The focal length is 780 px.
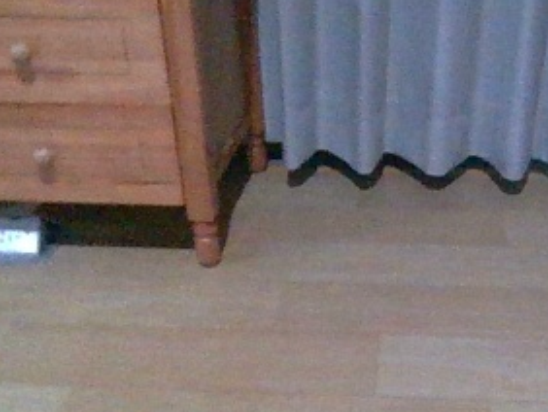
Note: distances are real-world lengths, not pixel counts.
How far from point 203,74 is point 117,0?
0.140m

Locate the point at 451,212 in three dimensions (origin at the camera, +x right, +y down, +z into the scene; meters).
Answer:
(0.313, 0.012, 1.338)

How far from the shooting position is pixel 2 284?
4.015ft

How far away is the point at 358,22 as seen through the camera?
128.8 cm

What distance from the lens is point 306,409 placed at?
92.1 cm

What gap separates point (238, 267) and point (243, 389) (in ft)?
0.965

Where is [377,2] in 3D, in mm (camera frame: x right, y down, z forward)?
(168, -321, 1252)

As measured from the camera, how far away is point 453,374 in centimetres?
95.2

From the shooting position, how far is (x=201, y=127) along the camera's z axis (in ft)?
3.547

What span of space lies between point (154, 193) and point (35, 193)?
6.80 inches

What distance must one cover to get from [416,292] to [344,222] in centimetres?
25.0

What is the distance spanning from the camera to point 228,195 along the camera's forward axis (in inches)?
57.48

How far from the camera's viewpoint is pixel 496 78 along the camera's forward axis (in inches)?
50.81

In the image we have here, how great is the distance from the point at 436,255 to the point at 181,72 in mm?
478

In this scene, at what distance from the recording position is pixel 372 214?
135.1 cm

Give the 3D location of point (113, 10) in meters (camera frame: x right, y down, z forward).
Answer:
(-0.194, -0.240, 1.025)

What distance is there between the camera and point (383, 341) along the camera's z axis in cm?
102.4
